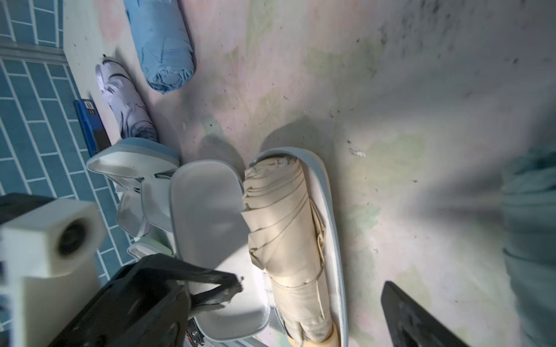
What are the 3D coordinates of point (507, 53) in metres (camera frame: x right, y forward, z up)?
(0.096, 0.083, 0.050)

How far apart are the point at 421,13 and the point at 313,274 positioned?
0.15 meters

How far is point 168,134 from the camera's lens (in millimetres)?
307

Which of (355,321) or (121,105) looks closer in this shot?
(355,321)

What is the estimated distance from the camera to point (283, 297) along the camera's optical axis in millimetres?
150

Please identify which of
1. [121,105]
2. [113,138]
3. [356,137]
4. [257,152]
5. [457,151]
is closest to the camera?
[457,151]

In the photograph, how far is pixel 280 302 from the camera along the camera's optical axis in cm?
15.6

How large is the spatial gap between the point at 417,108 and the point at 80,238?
203 mm

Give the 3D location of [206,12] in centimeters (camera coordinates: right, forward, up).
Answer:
(-7.2, 19.0, 15.3)

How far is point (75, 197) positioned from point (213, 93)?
27.86 inches

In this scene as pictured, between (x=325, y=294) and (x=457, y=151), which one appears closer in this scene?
(x=457, y=151)

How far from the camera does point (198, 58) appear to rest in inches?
8.46

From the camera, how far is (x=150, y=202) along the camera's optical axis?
39.3cm

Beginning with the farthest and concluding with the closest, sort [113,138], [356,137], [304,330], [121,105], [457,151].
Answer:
[113,138] → [121,105] → [304,330] → [356,137] → [457,151]

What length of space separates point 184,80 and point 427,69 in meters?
0.23

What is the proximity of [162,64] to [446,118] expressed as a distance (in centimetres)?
23.4

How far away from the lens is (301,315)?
0.484 feet

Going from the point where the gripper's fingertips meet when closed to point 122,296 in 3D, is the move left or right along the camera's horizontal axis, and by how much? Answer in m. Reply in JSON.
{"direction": "left", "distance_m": 0.108}

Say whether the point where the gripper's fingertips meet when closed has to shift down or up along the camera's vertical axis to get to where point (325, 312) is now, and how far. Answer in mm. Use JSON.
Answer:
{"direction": "down", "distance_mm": 44}

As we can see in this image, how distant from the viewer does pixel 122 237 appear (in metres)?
0.68

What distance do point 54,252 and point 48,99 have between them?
0.83 metres

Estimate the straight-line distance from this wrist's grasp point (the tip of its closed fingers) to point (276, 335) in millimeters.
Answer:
203

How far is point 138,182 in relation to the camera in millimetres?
447

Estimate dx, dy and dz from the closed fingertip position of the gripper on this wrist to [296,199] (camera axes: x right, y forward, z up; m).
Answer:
(0.010, 0.035, 0.038)

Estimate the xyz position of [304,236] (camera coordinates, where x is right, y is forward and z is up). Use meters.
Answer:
(0.017, 0.135, -0.036)

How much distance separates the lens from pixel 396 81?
109 millimetres
